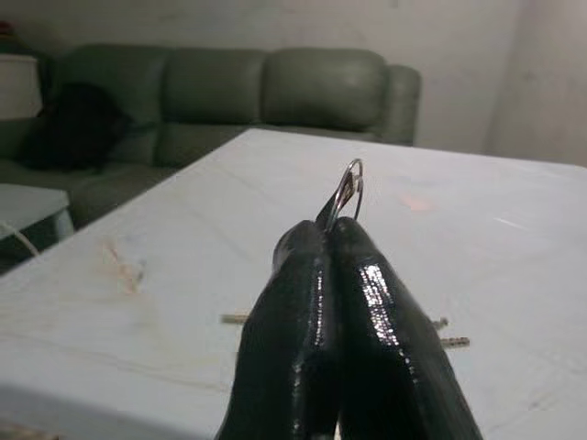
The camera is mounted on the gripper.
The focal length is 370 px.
The point at <167, 348> or the point at <154, 302>: which one is nearer the camera?
=> Should be the point at <167, 348>.
Compute the depth of the point at <536, 263> in camera coordinates.
=> Looks like 37.6 centimeters.
I'd like to know the distance between the point at <402, 153> and the point at <202, 372>.
=> Straight line: 74.6 centimeters.
From this vantage point, how far off is the point at <173, 380>?
=> The camera is 22.1 centimeters from the point at <173, 380>.
distance from camera to the point at <426, 248>?
=> 39.3 centimeters.
Can you tell how far the point at <202, 372> is from the camera?
=> 22.7 centimeters from the camera.
How far away does the point at <402, 153> sit from the point where this was shot?
=> Around 86.1 centimeters.
How far is the point at <173, 380> from the point at <536, 263>?
=> Roughly 35.7 centimeters in a straight line.
